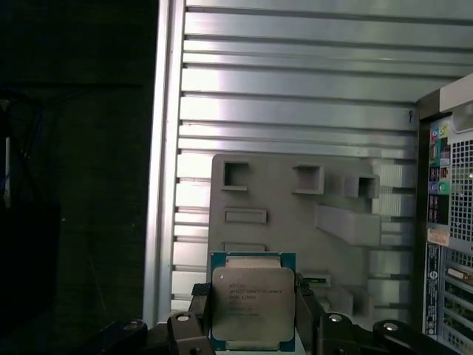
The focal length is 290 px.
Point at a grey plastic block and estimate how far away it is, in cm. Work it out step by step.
Position in the image: (357, 228)
Edges: (345, 241), (351, 211)
Size in pixels = sqrt((351 - 345)^2 + (241 - 211)^2) = 31 px
True size ≈ 2.9 cm
Depth = focal length * true size / size in pixels = 290 * 2.9 / 31 = 27.1 cm
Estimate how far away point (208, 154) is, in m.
0.404
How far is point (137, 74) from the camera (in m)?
1.243
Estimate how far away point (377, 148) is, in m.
0.403
